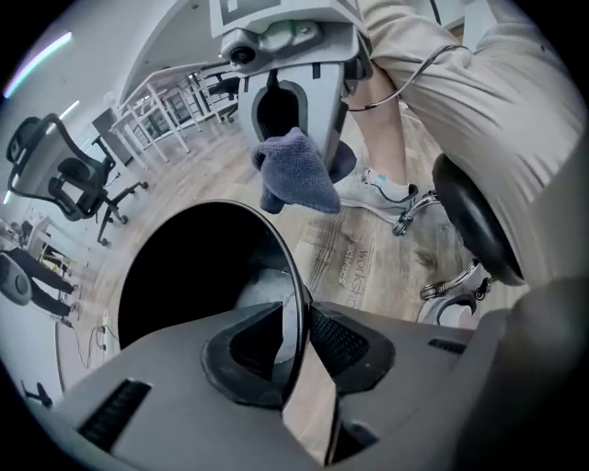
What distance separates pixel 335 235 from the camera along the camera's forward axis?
373mm

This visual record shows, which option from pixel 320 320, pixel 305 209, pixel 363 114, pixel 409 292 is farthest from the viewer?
pixel 305 209

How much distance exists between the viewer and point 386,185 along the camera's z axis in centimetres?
29.8

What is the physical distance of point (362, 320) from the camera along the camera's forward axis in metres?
0.065

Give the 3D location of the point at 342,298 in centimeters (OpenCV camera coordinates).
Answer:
(10.6, 14.4, 29.0)

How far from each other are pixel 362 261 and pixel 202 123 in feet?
9.745

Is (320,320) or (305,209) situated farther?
(305,209)

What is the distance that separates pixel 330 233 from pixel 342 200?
0.393ft

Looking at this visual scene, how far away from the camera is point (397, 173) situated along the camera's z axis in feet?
0.905

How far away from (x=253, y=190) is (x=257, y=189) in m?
0.015

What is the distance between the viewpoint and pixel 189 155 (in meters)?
0.955

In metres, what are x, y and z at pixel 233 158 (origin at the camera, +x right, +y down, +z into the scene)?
(-0.361, -0.442, 0.703)

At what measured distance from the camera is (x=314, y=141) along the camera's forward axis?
91 millimetres

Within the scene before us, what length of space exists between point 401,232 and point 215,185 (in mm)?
764

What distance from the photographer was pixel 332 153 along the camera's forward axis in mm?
101

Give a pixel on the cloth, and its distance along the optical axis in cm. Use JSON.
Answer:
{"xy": [299, 175], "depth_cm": 9.2}

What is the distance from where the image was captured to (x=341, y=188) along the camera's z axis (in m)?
0.397

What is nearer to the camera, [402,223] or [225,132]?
[402,223]
